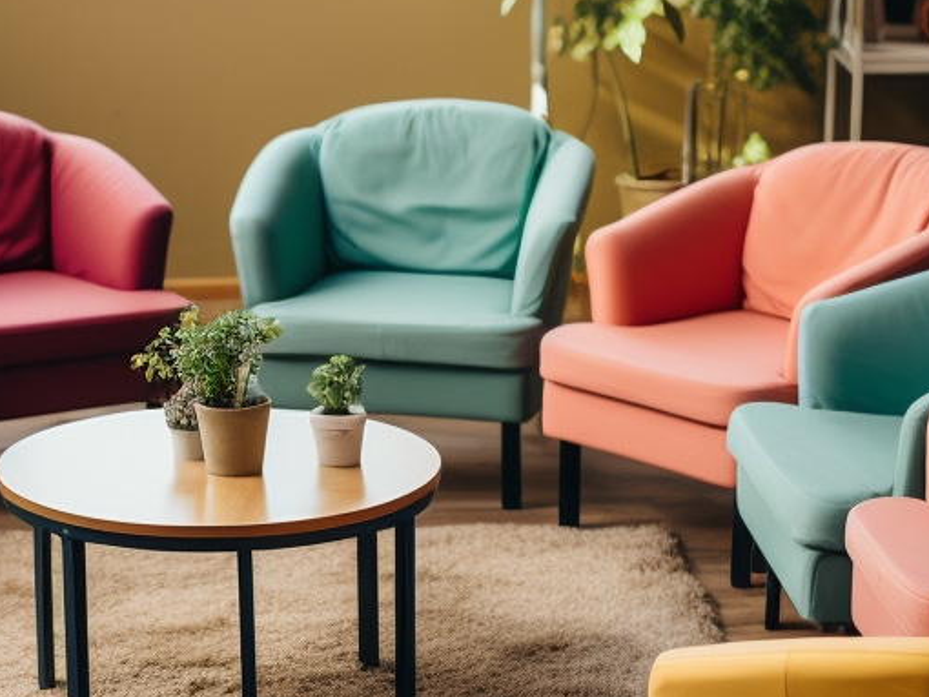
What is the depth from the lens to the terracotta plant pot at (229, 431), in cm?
447.3
